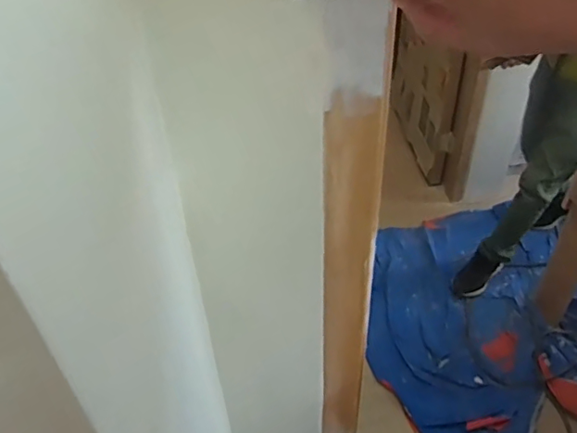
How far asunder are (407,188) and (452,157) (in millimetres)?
243

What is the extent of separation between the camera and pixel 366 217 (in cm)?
44.9

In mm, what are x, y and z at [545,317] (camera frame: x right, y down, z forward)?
(903, 356, 1835)

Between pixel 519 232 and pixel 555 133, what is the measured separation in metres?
0.388

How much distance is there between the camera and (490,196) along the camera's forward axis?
2.297m

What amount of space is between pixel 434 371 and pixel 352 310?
133.9cm

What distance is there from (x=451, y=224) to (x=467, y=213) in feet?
0.302

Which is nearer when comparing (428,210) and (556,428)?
(556,428)

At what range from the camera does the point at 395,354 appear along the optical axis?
178.2 centimetres

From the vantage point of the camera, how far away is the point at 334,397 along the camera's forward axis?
2.102ft

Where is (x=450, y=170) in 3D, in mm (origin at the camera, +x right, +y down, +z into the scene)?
(705, -200, 2295)

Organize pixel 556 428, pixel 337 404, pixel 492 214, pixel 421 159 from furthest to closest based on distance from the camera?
pixel 421 159 > pixel 492 214 > pixel 556 428 > pixel 337 404

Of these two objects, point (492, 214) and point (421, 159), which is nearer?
point (492, 214)

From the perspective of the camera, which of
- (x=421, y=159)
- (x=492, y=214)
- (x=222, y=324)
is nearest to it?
(x=222, y=324)

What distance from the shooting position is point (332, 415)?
0.668 m

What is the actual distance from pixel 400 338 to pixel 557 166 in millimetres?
764

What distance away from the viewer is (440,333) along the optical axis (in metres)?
1.831

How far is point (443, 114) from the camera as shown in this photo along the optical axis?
2.179 metres

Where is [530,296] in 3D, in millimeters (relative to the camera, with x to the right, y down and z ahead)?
(885, 293, 1917)

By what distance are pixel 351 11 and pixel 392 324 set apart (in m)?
1.666

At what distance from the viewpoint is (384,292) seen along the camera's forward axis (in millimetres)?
1975

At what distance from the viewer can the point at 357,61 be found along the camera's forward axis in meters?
0.343

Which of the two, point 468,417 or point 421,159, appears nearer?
point 468,417
